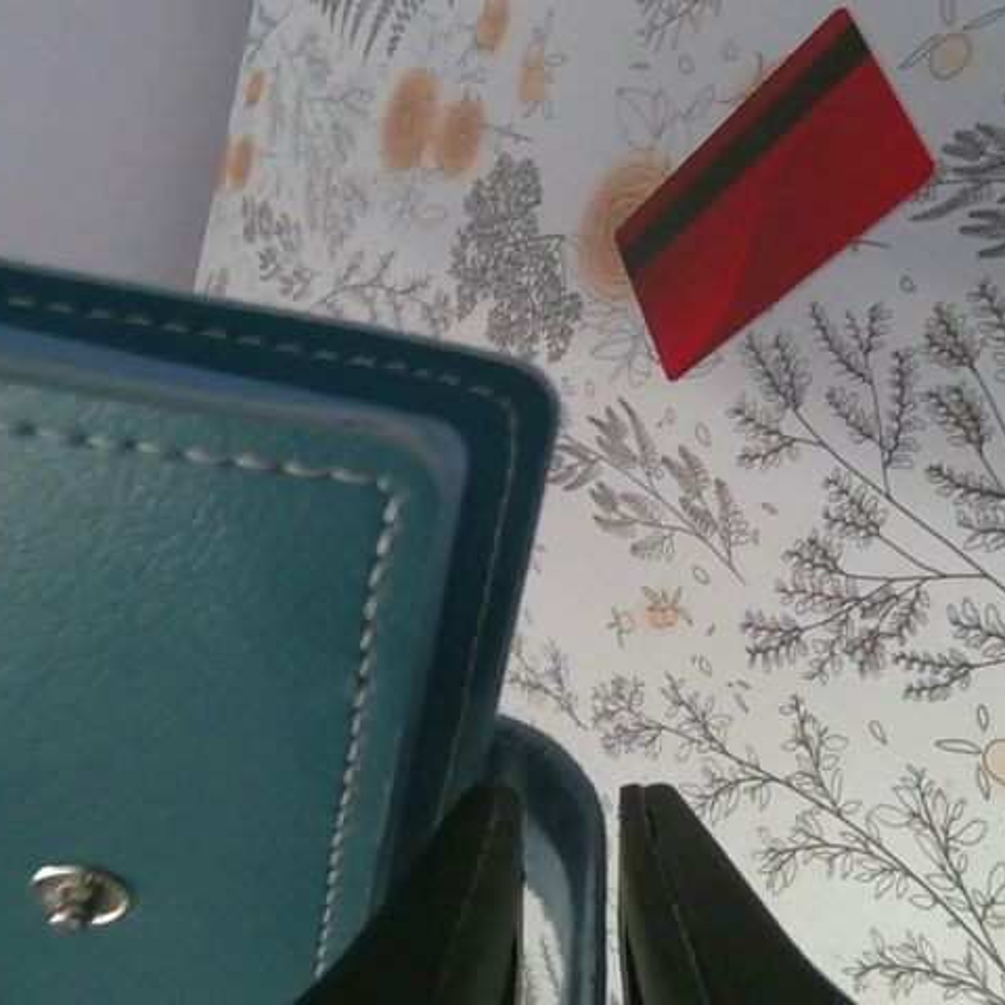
Measured along its longest side, the red card is about 8.3 cm.
By my estimate, the red card is 21.7 cm from the camera.
